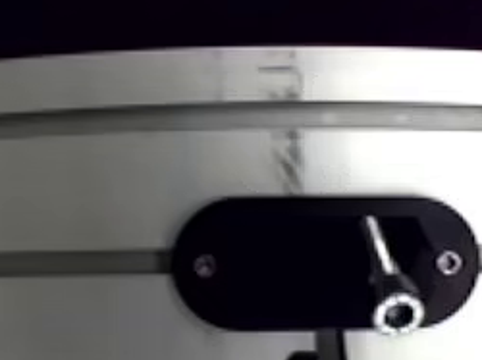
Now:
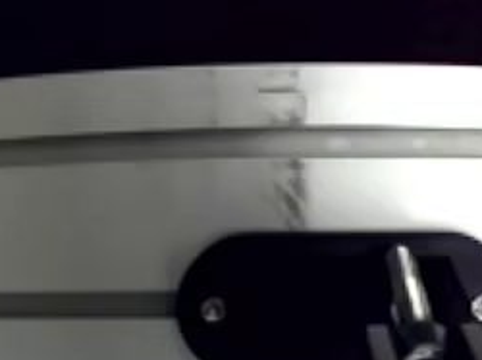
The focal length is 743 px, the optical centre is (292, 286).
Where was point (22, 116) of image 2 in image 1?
[39, 88]
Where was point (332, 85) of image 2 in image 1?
[326, 65]
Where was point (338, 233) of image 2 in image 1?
[327, 198]
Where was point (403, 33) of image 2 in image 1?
[388, 18]
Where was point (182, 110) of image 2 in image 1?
[187, 84]
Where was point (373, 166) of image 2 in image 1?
[360, 136]
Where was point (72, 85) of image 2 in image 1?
[86, 60]
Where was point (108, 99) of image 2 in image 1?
[120, 73]
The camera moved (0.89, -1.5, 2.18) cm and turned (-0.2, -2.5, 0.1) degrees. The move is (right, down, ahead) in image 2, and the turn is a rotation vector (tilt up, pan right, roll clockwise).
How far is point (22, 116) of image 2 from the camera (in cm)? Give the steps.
Same point in image 1: (39, 88)
Lens distortion: too large to triangulate
Depth ≈ 22.0 cm
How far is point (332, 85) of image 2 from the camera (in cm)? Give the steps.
Same point in image 1: (326, 65)
Lens distortion: too large to triangulate
Depth ≈ 21.8 cm
